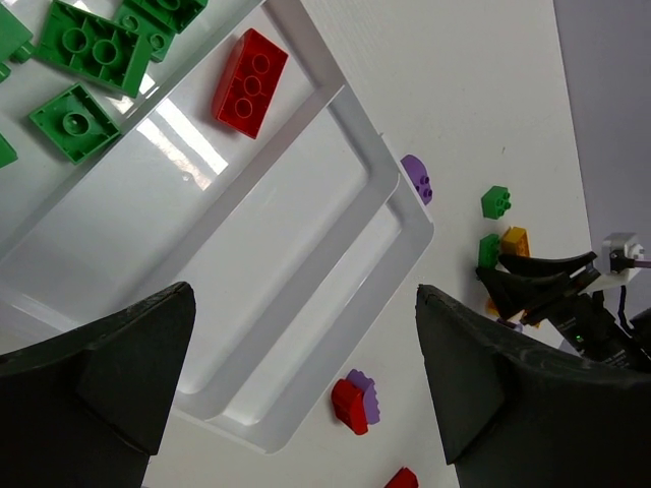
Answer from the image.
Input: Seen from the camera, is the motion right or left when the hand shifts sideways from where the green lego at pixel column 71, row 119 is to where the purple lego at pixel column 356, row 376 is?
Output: Right.
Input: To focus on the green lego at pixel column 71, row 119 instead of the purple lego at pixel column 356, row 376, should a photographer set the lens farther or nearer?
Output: Nearer.
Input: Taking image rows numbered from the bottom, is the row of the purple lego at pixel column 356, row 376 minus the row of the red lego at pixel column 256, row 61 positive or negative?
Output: Negative.
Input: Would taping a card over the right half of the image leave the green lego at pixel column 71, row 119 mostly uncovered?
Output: Yes.
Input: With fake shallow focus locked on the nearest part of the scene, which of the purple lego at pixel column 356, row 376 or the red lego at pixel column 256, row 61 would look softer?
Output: The purple lego.
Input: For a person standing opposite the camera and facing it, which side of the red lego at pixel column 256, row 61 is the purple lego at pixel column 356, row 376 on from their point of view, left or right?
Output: Left.
